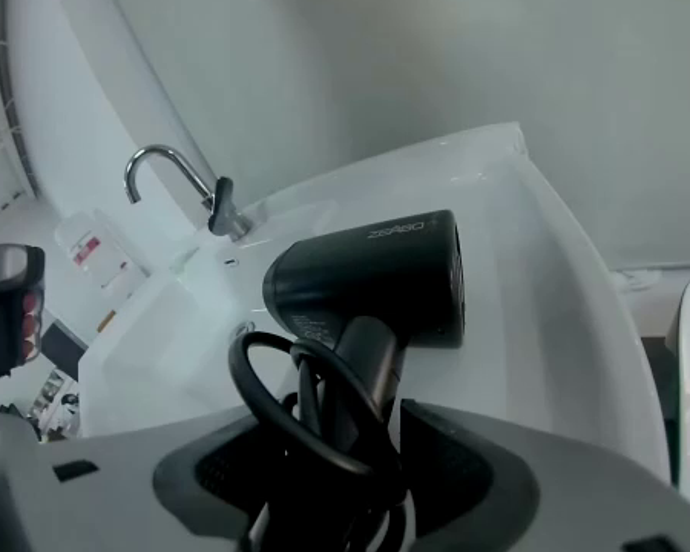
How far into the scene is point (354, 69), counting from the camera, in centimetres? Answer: 33.7
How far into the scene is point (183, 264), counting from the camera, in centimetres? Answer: 56.2
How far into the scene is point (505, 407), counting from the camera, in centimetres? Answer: 9.4
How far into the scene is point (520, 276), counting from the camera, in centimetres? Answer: 13.9
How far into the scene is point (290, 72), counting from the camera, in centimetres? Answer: 37.0
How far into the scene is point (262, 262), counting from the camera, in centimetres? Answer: 41.3
